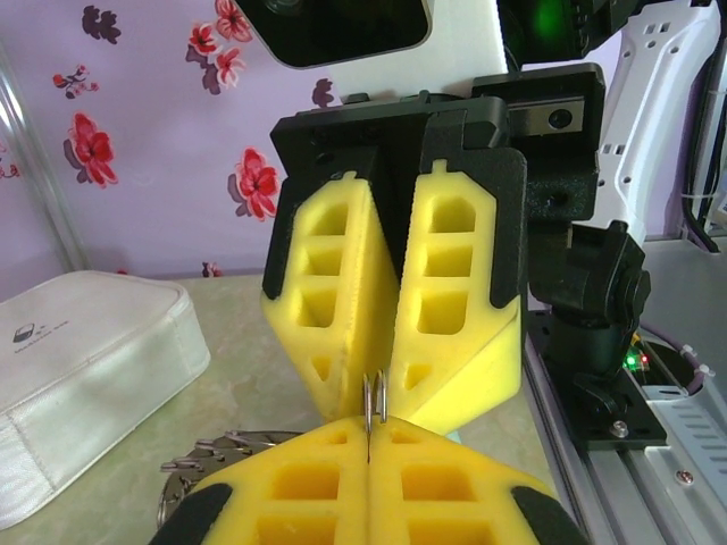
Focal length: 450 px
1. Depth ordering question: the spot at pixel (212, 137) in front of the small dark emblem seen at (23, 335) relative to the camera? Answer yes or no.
No
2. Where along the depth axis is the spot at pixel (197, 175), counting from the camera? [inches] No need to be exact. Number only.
29
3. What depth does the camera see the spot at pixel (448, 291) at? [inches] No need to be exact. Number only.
4
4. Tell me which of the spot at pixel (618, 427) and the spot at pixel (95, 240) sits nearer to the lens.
spot at pixel (618, 427)
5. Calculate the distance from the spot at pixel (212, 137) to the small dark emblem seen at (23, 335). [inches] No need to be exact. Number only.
15
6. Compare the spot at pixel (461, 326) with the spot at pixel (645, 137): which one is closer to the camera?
spot at pixel (461, 326)
